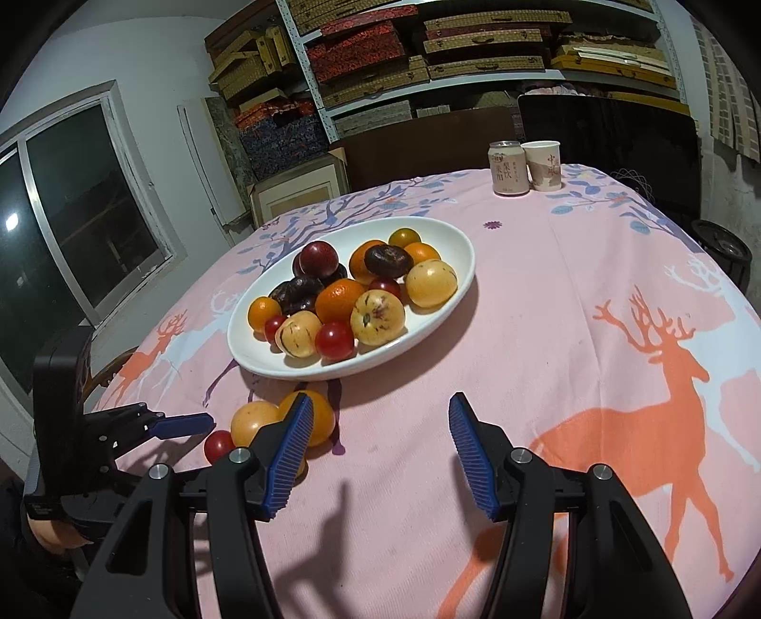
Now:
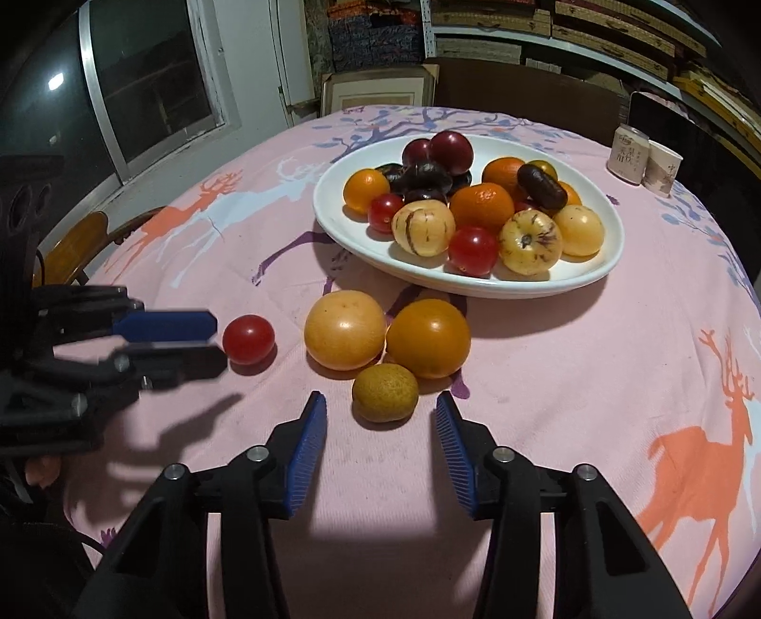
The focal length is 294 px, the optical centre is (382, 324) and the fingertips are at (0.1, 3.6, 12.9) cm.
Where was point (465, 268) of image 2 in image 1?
[331, 358]
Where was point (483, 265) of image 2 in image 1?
[344, 350]
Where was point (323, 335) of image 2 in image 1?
[243, 438]
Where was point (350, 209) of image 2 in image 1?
[257, 333]
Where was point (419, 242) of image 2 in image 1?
[293, 349]
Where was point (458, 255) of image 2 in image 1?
[323, 350]
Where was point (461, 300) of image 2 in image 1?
[335, 383]
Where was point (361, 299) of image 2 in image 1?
[260, 404]
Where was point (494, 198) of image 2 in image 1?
[343, 292]
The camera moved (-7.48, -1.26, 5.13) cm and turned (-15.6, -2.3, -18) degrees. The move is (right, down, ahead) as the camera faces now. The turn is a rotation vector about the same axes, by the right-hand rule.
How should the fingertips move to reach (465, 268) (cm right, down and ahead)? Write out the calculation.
Match in image 1: (331, 358)
Lens distortion: small
Without the rotation = (331, 358) rotated by (15.6, 2.3, 18) degrees = (347, 263)
Parallax in x = 347 − 465 = -118 px
Pixels from centre = 347 − 382 = -35 px
Depth = (focal length × move right − pixels from centre × move ahead) ÷ parallax = (294 × (-7.48) − (-35) × 5.13) ÷ (-118) = (-2199.12 − (-179.55)) ÷ (-118) = -2019.57 ÷ (-118) = 17.1 cm
Right of the camera ≈ 5.0 cm
Down from the camera ≈ -3.4 cm
Offset = (right, down, depth) − fingertips = (5.0, -3.4, 17.1) − (0.1, 3.6, 12.9) = (4.9, -7.0, 4.2) cm
Between the fingers? no
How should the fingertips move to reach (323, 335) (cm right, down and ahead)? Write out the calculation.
Match in image 1: (243, 438)
Lens distortion: too large to triangulate
Estimated depth ≈ 13.5 cm
Right of the camera = (x − centre x) × depth ÷ focal length = (323 − 382) × 13.5 ÷ 294 = -2.7 cm
Down from the camera = (y − centre y) × depth ÷ focal length = (335 − 324) × 13.5 ÷ 294 = 0.5 cm
Offset = (right, down, depth) − fingertips = (-2.7, 0.5, 13.5) − (0.1, 3.6, 12.9) = (-2.8, -3.1, 0.6) cm
Between the fingers? no
